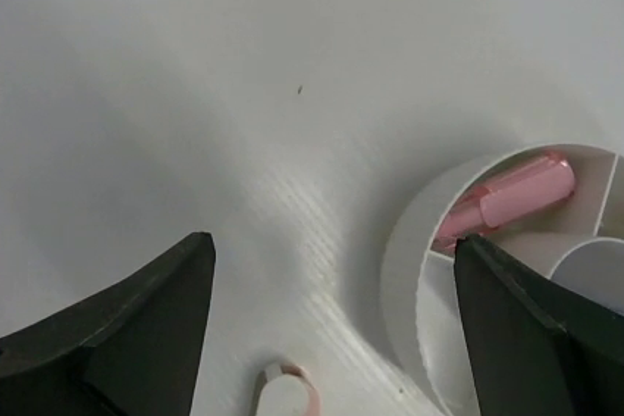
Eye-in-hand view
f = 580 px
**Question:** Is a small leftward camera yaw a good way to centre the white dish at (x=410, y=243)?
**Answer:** no

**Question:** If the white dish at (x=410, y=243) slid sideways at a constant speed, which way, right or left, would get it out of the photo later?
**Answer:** left

